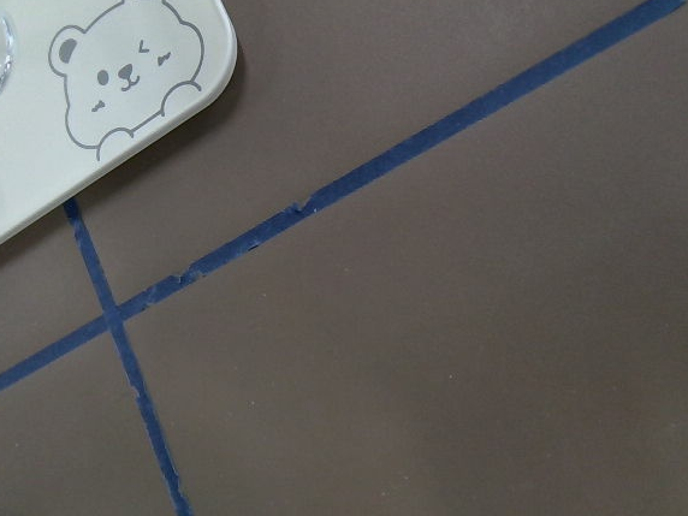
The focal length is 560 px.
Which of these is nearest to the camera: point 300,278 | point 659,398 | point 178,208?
point 659,398

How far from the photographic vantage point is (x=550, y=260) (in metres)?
0.25

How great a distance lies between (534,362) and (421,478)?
0.08 metres

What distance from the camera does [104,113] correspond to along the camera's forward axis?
0.33 meters

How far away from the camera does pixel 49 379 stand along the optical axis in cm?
33.4

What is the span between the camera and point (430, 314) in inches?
10.43

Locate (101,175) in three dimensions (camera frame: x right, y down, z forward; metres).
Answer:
(-0.140, -0.048, 0.318)

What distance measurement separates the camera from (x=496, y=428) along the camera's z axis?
25.4 centimetres

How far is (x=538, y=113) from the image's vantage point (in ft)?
0.83

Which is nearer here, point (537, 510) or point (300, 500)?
point (537, 510)

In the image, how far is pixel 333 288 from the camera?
0.919ft

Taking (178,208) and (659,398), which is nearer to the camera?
(659,398)

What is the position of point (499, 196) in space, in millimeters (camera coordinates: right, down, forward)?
(72, -28, 257)

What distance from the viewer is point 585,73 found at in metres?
0.25

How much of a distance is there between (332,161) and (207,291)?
9.8cm

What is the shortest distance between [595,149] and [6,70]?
0.35m

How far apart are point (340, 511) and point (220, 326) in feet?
0.37

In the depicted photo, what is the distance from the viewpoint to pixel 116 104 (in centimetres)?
32.4

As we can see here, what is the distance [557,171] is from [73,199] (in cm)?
27.2

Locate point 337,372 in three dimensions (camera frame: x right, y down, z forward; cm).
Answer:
(-0.3, 5.7, 27.8)

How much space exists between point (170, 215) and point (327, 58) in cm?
12.2

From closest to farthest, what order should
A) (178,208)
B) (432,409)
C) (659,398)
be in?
(659,398) < (432,409) < (178,208)
